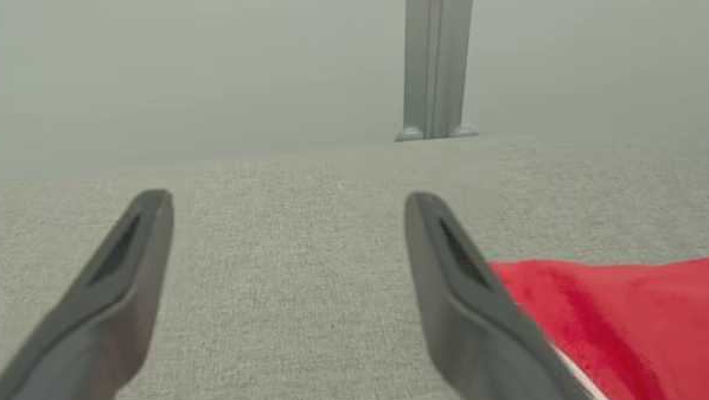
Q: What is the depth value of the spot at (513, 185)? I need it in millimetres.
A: The spot at (513, 185) sits about 403 mm away.
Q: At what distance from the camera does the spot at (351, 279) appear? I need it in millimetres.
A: I'd say 316 mm.
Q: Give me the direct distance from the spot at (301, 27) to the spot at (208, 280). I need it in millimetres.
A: 483 mm or so.
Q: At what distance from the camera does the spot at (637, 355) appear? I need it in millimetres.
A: Approximately 236 mm.
